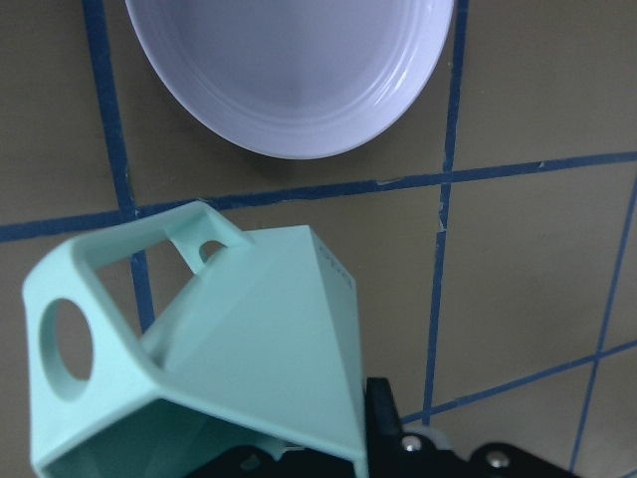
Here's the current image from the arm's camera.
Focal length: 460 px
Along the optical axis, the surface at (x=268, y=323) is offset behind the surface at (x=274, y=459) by 2.3cm.
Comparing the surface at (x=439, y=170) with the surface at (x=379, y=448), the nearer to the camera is the surface at (x=379, y=448).
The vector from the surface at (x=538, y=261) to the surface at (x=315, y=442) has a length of 40.3cm.
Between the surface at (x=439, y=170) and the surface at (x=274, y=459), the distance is 30.0cm.
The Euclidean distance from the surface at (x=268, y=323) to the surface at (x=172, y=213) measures 7.3cm.
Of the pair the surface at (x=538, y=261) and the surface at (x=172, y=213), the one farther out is the surface at (x=538, y=261).
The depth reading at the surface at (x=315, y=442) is 11.2cm.
